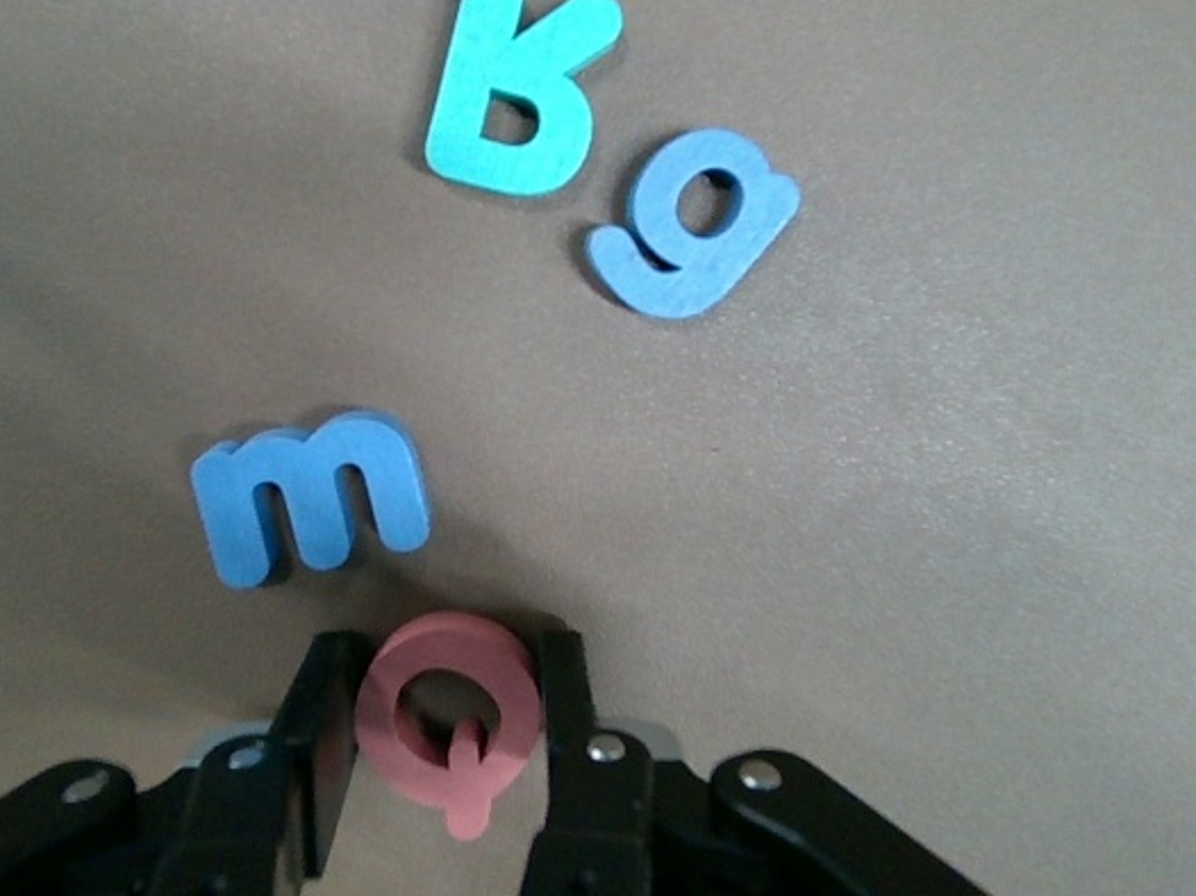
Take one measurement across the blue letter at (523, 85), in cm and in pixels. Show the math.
True span ≈ 2.3 cm
Edges: (445, 65), (588, 102)
Span in the image = √((588 − 445)² + (102 − 65)²) = 148 px
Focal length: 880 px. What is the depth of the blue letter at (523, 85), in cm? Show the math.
Distance = focal length × true span / span in the image = 880 × 2.3 / 148 = 13.7 cm
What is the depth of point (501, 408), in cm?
15.3
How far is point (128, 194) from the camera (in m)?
0.148
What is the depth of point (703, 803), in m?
0.112
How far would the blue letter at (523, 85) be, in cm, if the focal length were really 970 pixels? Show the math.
Distance = focal length × true span / span in the image = 970 × 2.3 / 148 = 15.1 cm
